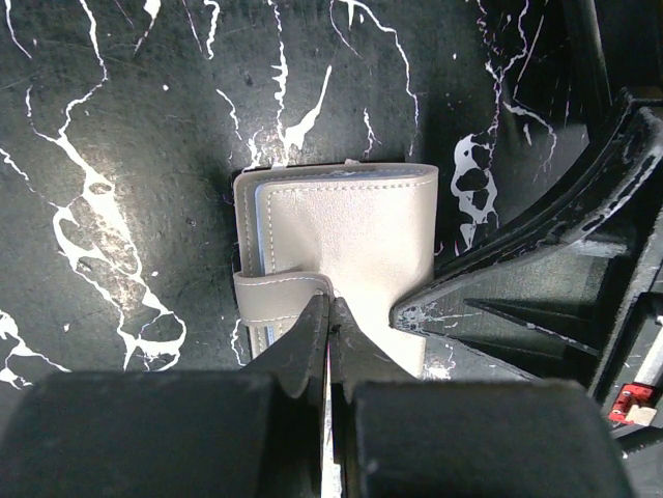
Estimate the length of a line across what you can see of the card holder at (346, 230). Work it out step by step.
Actual size ≈ 8.0 cm
Edge pixels: (241, 269), (431, 269)
Size in pixels = 431 - 241 = 190 px
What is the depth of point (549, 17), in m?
0.178
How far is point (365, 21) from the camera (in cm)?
15.6
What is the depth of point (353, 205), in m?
0.152
